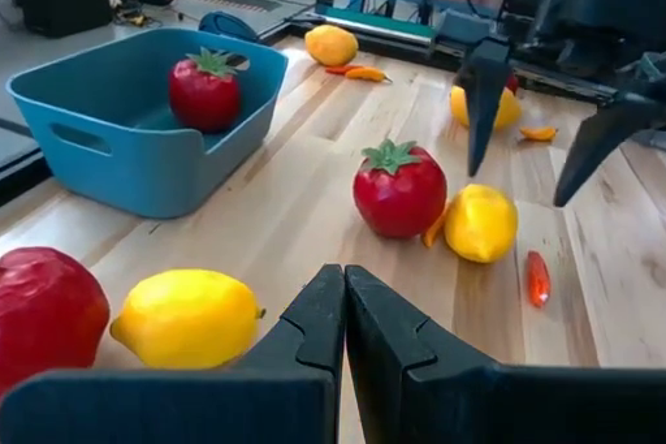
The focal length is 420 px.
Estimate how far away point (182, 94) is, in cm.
38.2
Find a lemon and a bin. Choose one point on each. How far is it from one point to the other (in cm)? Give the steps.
Lemon: at (187, 317), depth ≈ 19.4 cm
Bin: at (137, 112), depth ≈ 40.5 cm
Difference across the image ≈ 18.2 cm
Depth difference = 40.5 - 19.4 = 21.1 cm
Straight-line distance = sqrt(difference across the image^2 + depth difference^2) = sqrt(18.2^2 + 21.1^2) = 27.9 cm
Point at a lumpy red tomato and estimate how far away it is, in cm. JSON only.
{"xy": [16, 320], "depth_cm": 16.3}
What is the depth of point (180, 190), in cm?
29.0
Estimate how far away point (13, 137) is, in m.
2.101
